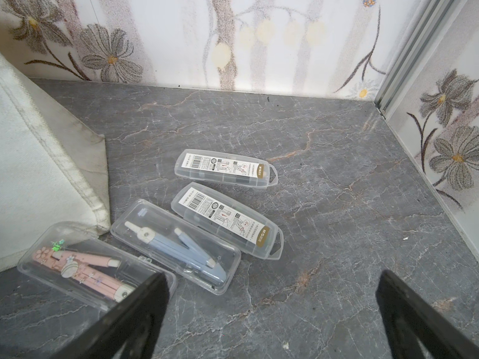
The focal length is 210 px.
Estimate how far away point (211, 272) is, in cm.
22.4
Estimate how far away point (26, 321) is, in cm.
18.5
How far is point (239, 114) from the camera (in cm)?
40.5
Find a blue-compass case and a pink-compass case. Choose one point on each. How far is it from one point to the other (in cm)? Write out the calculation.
Blue-compass case: pixel (176, 245), depth ~ 23.4 cm
Pink-compass case: pixel (95, 269), depth ~ 20.4 cm
Offset in the image plane ~ 6.7 cm
Depth offset = 23.4 - 20.4 = 3.0 cm
Straight-line distance = sqrt(offset in the image plane**2 + depth offset**2) = sqrt(6.7**2 + 3.0**2) = 7.3 cm
